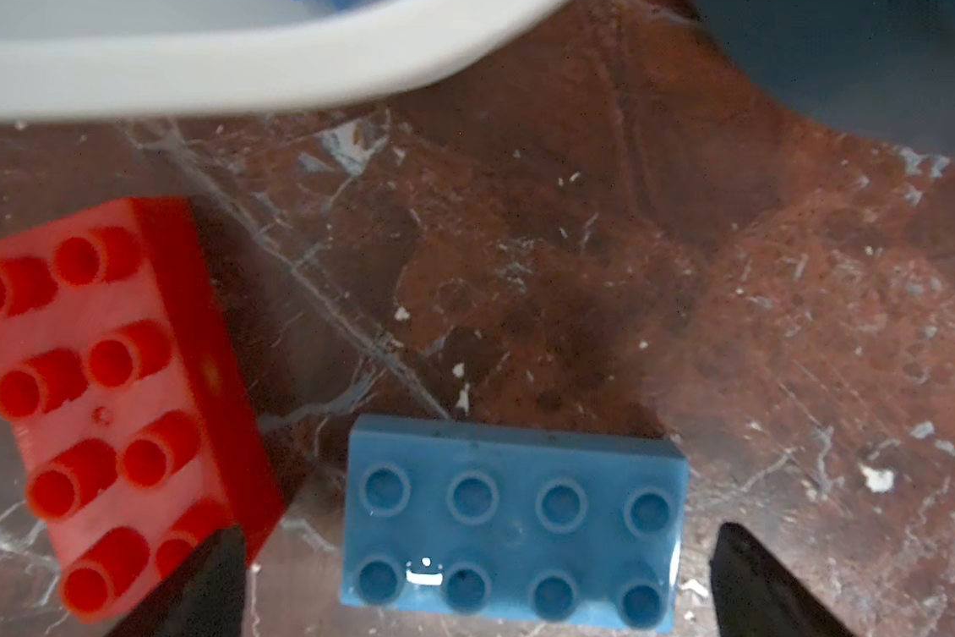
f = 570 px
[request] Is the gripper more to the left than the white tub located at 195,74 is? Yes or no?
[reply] No.
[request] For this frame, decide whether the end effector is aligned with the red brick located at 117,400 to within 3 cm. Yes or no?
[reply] No.
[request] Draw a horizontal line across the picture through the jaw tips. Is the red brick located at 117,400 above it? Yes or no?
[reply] Yes.
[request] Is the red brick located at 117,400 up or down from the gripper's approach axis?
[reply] Shift up.
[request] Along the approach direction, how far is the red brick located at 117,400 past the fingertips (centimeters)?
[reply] Roughly 1.4 cm ahead of the tips.
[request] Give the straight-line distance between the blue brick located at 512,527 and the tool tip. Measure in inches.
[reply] About 0.5 in.
